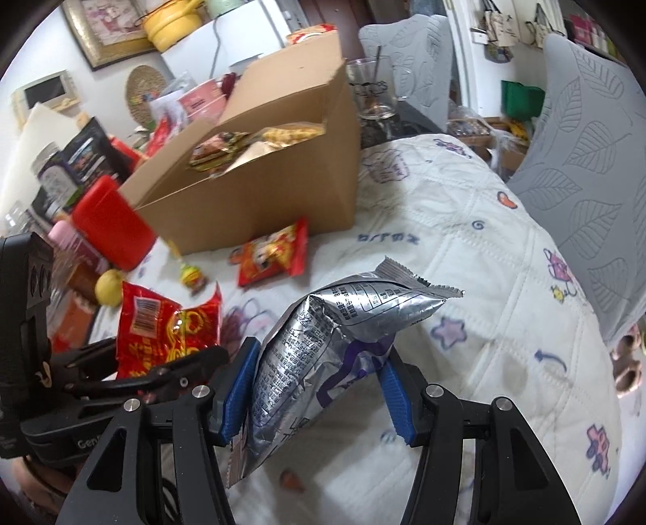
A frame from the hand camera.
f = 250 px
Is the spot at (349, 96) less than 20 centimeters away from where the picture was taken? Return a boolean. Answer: False
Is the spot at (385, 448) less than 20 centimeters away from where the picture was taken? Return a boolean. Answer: True
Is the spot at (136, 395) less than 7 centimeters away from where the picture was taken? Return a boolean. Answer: False
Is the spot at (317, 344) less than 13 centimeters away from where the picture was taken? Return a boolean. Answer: True
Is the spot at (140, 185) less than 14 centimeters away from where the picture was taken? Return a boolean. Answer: False
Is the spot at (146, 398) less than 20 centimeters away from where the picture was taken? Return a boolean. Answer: True
